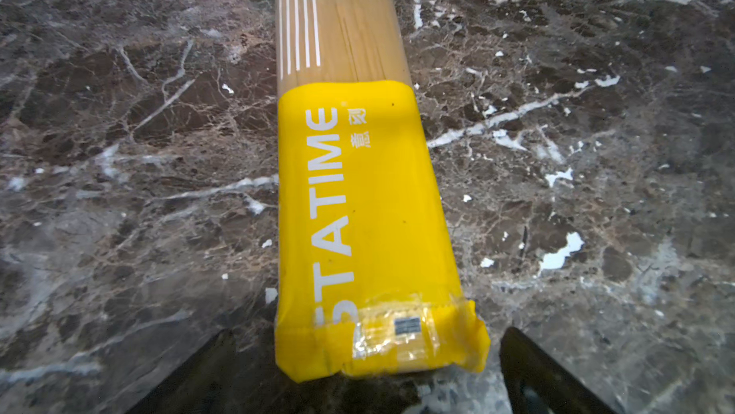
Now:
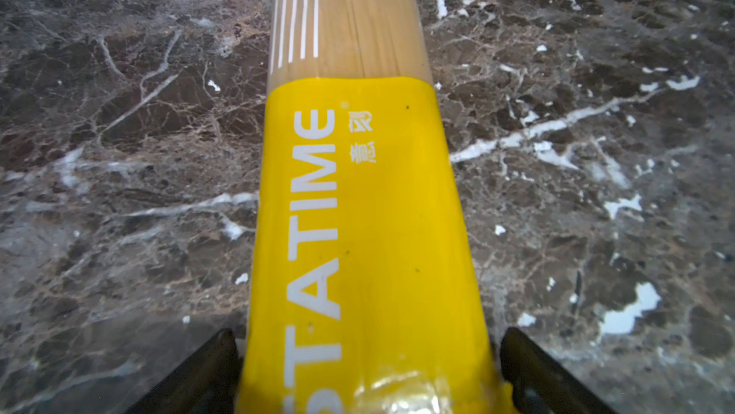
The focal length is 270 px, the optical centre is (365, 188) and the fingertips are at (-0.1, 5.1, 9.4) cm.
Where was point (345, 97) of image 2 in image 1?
[344, 98]
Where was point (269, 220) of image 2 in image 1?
[292, 192]
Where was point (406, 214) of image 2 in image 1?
[395, 183]
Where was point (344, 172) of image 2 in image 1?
[348, 155]
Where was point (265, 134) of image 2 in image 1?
[279, 128]
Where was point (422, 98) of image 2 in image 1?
[404, 97]
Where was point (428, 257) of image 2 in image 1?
[412, 212]
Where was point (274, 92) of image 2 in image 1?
[286, 94]
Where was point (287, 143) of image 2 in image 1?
[301, 134]
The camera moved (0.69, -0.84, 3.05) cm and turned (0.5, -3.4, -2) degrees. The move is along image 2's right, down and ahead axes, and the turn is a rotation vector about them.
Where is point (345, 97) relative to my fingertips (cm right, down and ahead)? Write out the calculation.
In image 1: (344, 98)
Lens distortion: small
With the camera's turn undone = (344, 98) rotated by (-0.5, 3.4, 2) degrees = (363, 100)
Parallax in x = 363 − 345 = 18 px
Pixels from centre = 363 − 365 = -2 px
Depth = (focal length × move right − pixels from centre × move ahead) ÷ parallax = (270 × 0.69 − (-2) × 3.05) ÷ 18 = (186.3 − (-6.1)) ÷ 18 = 192.4 ÷ 18 = 10.7 cm
Right of the camera ≈ -0.8 cm
Down from the camera ≈ -3.4 cm
Offset = (right, down, depth) − fingertips = (-0.8, -3.4, 10.7) − (-0.1, 5.1, 9.4) = (-0.7, -8.5, 1.3) cm
Between the fingers? no
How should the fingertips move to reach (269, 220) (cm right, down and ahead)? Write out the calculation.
In image 1: (292, 192)
Lens distortion: small
With the camera's turn undone = (292, 192) rotated by (-0.5, 3.4, 2) degrees = (309, 192)
Parallax in x = 309 − 269 = 40 px
Pixels from centre = 309 − 365 = -56 px
Depth = (focal length × move right − pixels from centre × move ahead) ÷ parallax = (270 × 0.69 − (-56) × 3.05) ÷ 40 = (186.3 − (-170.8)) ÷ 40 = 357.1 ÷ 40 = 8.9 cm
Right of the camera = (x − centre x) × depth ÷ focal length = (269 − 365) × 8.9 ÷ 270 = -3.2 cm
Down from the camera = (y − centre y) × depth ÷ focal length = (220 − 188) × 8.9 ÷ 270 = 1.1 cm
Offset = (right, down, depth) − fingertips = (-3.2, 1.1, 8.9) − (-0.1, 5.1, 9.4) = (-3.1, -4.0, -0.5) cm
Between the fingers? no
